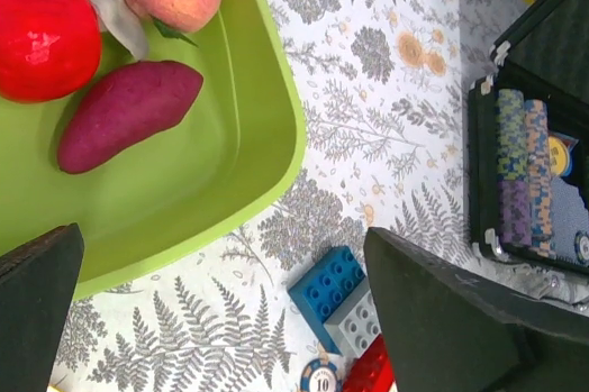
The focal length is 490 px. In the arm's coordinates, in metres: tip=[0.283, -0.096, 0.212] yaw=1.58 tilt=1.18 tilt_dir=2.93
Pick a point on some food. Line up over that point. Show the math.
Food: at (141, 98)
Where the gripper would land: (109, 263)
Error right in the picture ~ 0.020 m
Error up in the picture ~ 0.108 m
Picture right, in the arm's axes = (cos(yaw), sin(yaw)) = (cos(1.58), sin(1.58)) = (-0.009, 1.000)
Picture up, in the arm's axes = (-sin(yaw), cos(yaw)) = (-1.000, -0.009)
Move = error right * picture right + error up * picture up = 0.020 * (-0.009, 1.000) + 0.108 * (-1.000, -0.009) = (-0.108, 0.019) m
Goal = tip + move = (0.283, -0.096) + (-0.108, 0.019) = (0.175, -0.077) m
Length of the move = sqrt((-0.108)**2 + 0.019**2) = 0.110 m
Lined up before moving (within 0.02 m)? 0.110 >= 0.02, so no
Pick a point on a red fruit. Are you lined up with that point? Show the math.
Red fruit: at (35, 27)
Where the gripper would land: (109, 263)
Error right in the picture ~ -0.050 m
Error up in the picture ~ 0.125 m
Picture right, in the arm's axes = (cos(yaw), sin(yaw)) = (cos(1.58), sin(1.58)) = (-0.009, 1.000)
Picture up, in the arm's axes = (-sin(yaw), cos(yaw)) = (-1.000, -0.009)
Move = error right * picture right + error up * picture up = -0.050 * (-0.009, 1.000) + 0.125 * (-1.000, -0.009) = (-0.125, -0.051) m
Goal = tip + move = (0.283, -0.096) + (-0.125, -0.051) = (0.158, -0.147) m
Length of the move = sqrt((-0.125)**2 + (-0.051)**2) = 0.135 m
Lined up (within 0.02 m)? 0.135 >= 0.02, so no
